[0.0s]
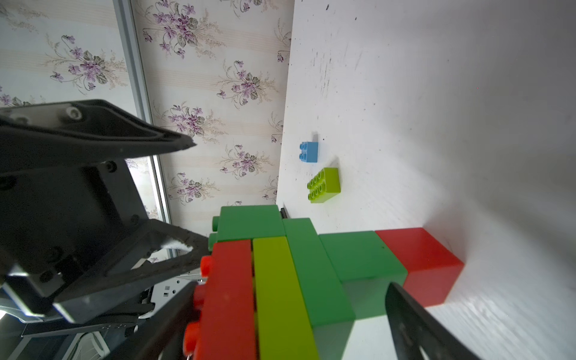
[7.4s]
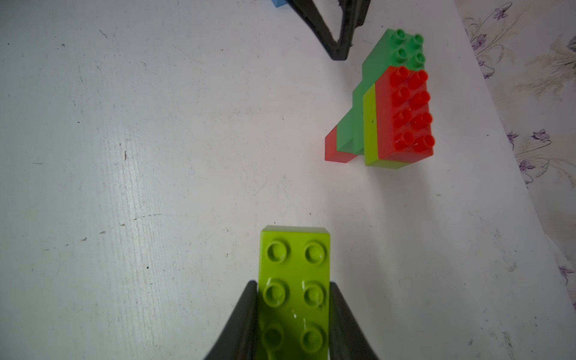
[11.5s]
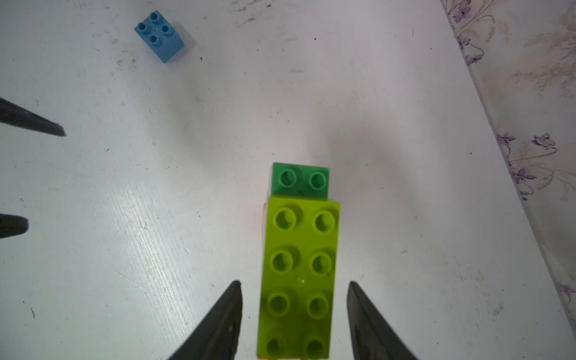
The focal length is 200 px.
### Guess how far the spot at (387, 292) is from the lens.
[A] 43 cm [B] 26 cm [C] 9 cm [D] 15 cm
[B] 26 cm

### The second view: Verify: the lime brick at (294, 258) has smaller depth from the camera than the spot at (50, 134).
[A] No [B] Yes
[B] Yes

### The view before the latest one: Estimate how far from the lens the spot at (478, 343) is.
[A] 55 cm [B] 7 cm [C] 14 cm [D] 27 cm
[D] 27 cm

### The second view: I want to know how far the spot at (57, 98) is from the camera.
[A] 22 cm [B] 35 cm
[A] 22 cm

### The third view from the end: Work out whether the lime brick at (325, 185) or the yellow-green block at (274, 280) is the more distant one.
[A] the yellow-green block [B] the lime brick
[B] the lime brick

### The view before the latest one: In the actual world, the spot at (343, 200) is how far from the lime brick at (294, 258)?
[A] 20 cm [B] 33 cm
[A] 20 cm

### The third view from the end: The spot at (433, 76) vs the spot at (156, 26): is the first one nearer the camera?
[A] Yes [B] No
[A] Yes

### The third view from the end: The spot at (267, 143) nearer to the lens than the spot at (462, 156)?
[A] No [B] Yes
[A] No

